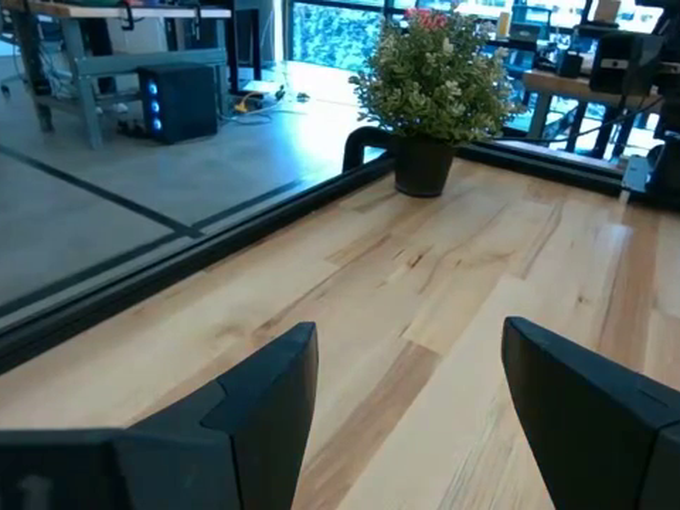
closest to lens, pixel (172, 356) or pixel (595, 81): pixel (172, 356)
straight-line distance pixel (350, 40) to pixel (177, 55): 232.7 cm
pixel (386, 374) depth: 31.7 cm
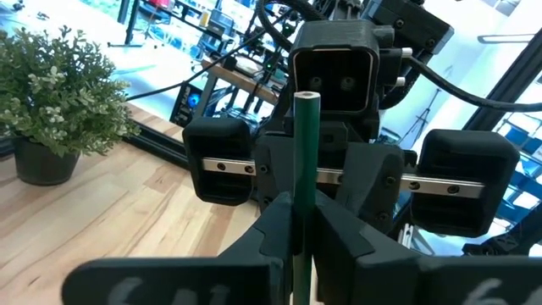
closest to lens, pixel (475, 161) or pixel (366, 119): pixel (475, 161)
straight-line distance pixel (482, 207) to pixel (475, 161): 2.9 cm
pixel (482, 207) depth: 15.3 cm
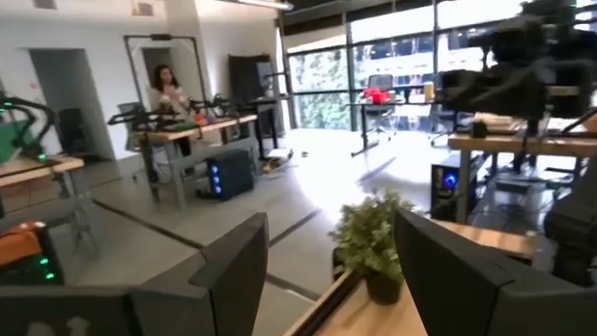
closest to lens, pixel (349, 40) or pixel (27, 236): pixel (27, 236)
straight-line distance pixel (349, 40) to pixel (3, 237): 473.3 cm
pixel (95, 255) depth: 255.0 cm
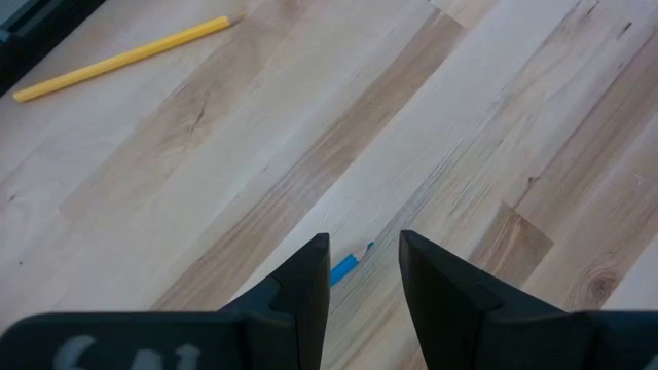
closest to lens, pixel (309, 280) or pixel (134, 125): pixel (309, 280)
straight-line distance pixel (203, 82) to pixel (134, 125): 5.6 cm
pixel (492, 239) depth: 21.2 cm
